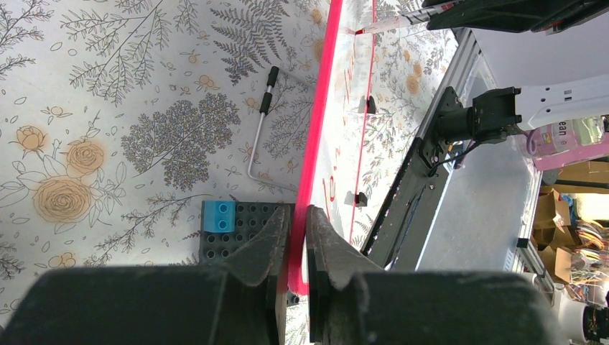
In standard pixel coordinates, does the marker at pixel (415, 17) have a smaller x-coordinate than the blue block at pixel (218, 210)?
Answer:
no
Which of the blue block at pixel (218, 210) or the marker at pixel (415, 17) would come nearer the other if slid rightward in the camera's view?
Answer:
the blue block
